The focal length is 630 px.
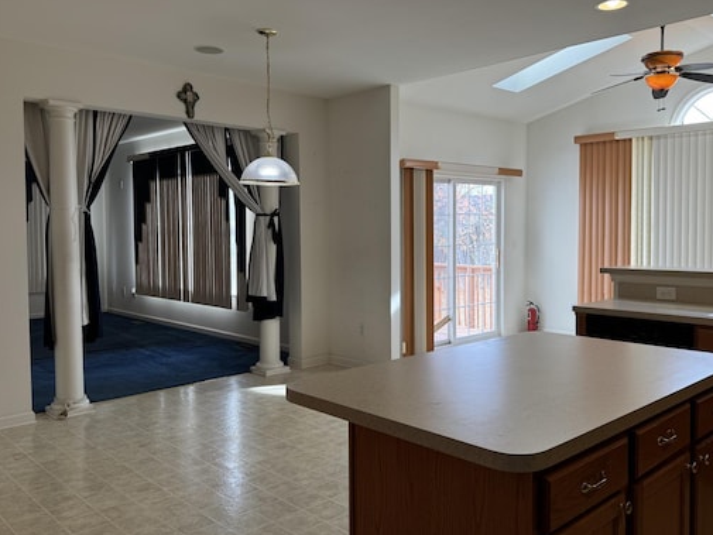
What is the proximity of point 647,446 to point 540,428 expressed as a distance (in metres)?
0.47

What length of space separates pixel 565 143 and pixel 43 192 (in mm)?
5897

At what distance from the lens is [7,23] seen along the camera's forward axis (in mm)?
4003

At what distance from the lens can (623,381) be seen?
2028 mm

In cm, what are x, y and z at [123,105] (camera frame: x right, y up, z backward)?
(-180, 126, -489)

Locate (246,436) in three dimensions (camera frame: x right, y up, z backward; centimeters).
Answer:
(-73, -113, -423)

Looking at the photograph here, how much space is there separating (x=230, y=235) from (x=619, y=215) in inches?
181

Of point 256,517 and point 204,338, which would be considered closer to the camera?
point 256,517

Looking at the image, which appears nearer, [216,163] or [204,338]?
[216,163]

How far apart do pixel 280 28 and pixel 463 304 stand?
4.35 meters

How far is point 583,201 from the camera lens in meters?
7.58

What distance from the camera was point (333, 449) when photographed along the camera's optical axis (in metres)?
3.98

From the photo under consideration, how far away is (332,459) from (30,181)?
19.9 ft

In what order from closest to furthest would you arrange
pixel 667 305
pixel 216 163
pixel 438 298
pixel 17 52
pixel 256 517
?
pixel 256 517
pixel 667 305
pixel 17 52
pixel 216 163
pixel 438 298

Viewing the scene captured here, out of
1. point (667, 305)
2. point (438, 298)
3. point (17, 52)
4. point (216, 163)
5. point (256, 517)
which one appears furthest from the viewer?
point (438, 298)

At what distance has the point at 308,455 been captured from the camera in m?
3.88

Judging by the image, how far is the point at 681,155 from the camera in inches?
267

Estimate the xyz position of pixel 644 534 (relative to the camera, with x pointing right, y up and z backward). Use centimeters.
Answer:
(85, -79, -184)

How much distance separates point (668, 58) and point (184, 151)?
567 centimetres

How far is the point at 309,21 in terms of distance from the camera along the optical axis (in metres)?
3.95

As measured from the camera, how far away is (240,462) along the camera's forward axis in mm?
3776

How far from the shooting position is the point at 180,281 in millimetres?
8426

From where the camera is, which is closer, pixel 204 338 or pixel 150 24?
pixel 150 24
